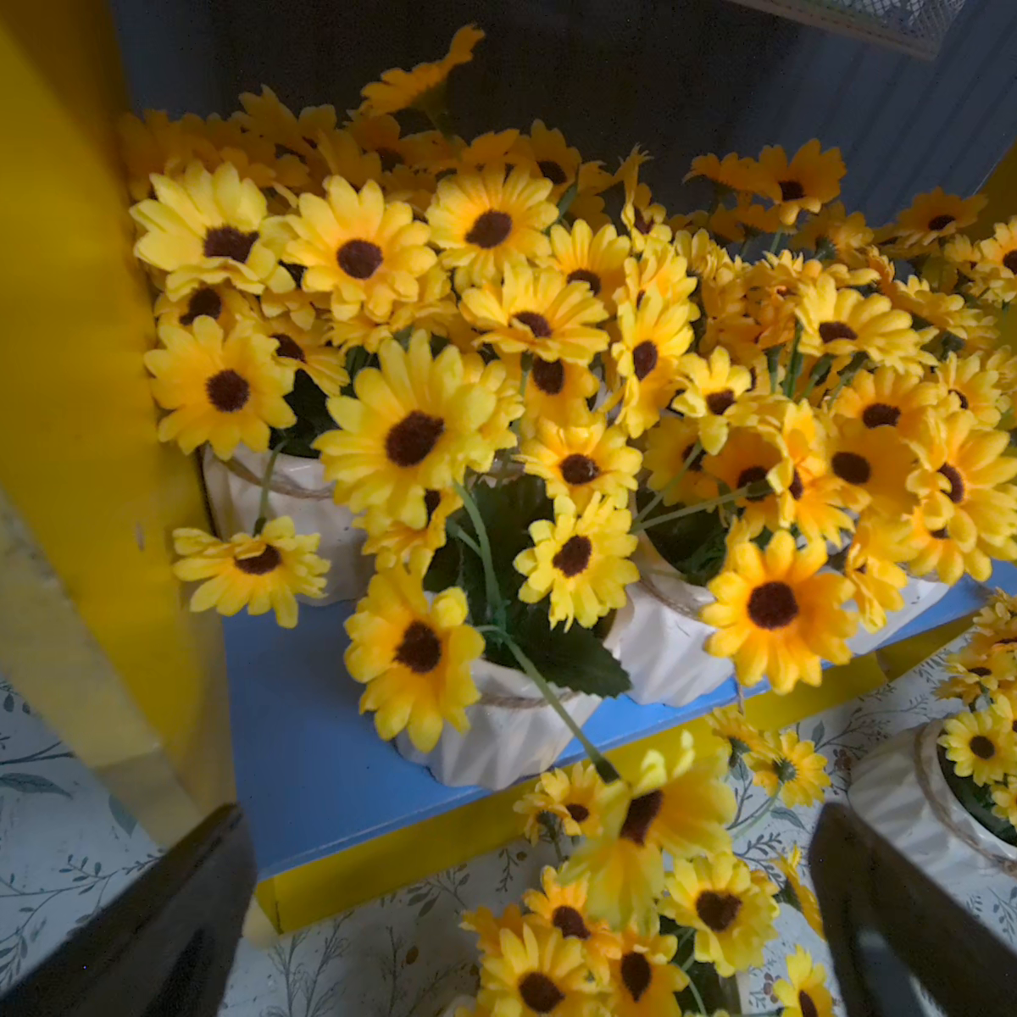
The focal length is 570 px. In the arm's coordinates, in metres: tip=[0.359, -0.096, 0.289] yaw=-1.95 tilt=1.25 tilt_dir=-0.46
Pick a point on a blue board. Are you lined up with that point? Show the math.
Blue board: at (328, 789)
Going straight down, the gripper lands at: (409, 1011)
Gap right in the image ≈ -0.047 m
Gap up in the image ≈ 0.048 m
Image right, in the arm's axes = (cos(yaw), sin(yaw)) = (cos(-1.95), sin(-1.95)) = (-0.370, -0.929)
Image up, in the arm's axes = (-sin(yaw), cos(yaw)) = (0.929, -0.370)
Move = gap right × image right + gap up × image up = -0.047 × (-0.370, -0.929) + 0.048 × (0.929, -0.370) = (0.062, 0.026) m
New position = tip + move = (0.359, -0.096) + (0.062, 0.026) = (0.421, -0.070) m
Distance to move = √(0.062² + 0.026²) = 0.067 m
Lined up (within 0.02 m)? 0.067 ≥ 0.02, so no
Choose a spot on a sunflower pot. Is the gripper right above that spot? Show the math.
Sunflower pot: at (300, 492)
Going straight down, the gripper lands at: (409, 1011)
Gap right in the image ≈ -0.071 m
Gap up in the image ≈ 0.119 m
Image right, in the arm's axes = (cos(yaw), sin(yaw)) = (cos(-1.95), sin(-1.95)) = (-0.370, -0.929)
Image up, in the arm's axes = (-sin(yaw), cos(yaw)) = (0.929, -0.370)
Move = gap right × image right + gap up × image up = -0.071 × (-0.370, -0.929) + 0.119 × (0.929, -0.370) = (0.137, 0.022) m
New position = tip + move = (0.359, -0.096) + (0.137, 0.022) = (0.496, -0.074) m
Distance to move = √(0.137² + 0.022²) = 0.139 m
Lined up (within 0.02 m)? 0.139 ≥ 0.02, so no
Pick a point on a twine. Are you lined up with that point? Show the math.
Twine: at (1012, 866)
Going straight down, the gripper lands at: (409, 1011)
Gap right in the image ≈ 0.337 m
Gap up in the image ≈ 0.060 m
Image right, in the arm's axes = (cos(yaw), sin(yaw)) = (cos(-1.95), sin(-1.95)) = (-0.370, -0.929)
Image up, in the arm's axes = (-sin(yaw), cos(yaw)) = (0.929, -0.370)
Move = gap right × image right + gap up × image up = 0.337 × (-0.370, -0.929) + 0.060 × (0.929, -0.370) = (-0.069, -0.335) m
New position = tip + move = (0.359, -0.096) + (-0.069, -0.335) = (0.290, -0.431) m
Distance to move = √((-0.069)² + (-0.335)²) = 0.342 m
Lined up (within 0.02 m)? 0.342 ≥ 0.02, so no
